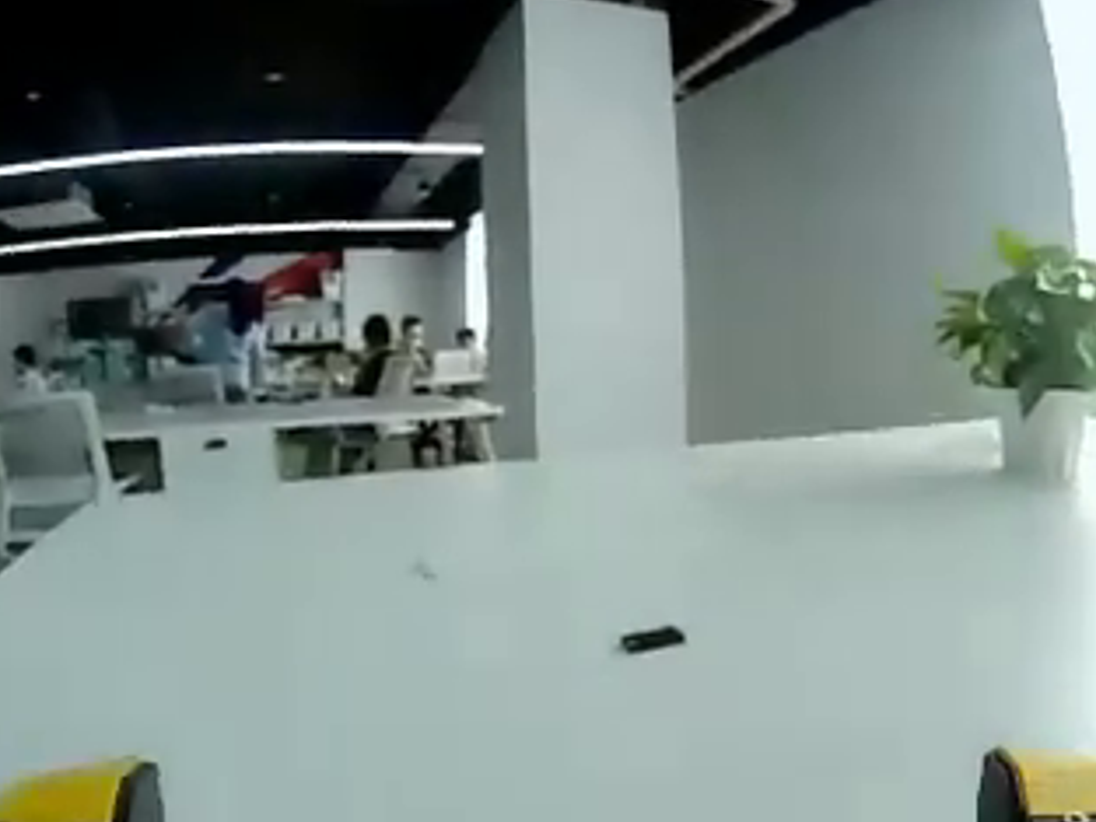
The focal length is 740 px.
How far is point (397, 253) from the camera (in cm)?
545.4
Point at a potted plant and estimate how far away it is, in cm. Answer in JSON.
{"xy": [1048, 334], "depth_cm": 87.4}
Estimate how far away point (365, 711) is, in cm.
36.4
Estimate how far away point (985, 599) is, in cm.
47.2
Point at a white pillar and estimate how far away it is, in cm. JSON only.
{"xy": [572, 103], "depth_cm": 312.3}
